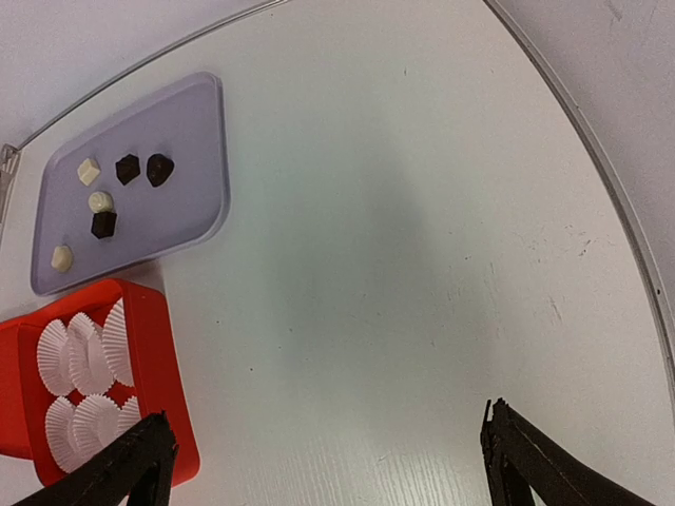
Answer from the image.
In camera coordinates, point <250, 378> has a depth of 11.0 inches.
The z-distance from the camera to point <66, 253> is 13.9 inches.
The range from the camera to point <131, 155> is 14.2 inches.
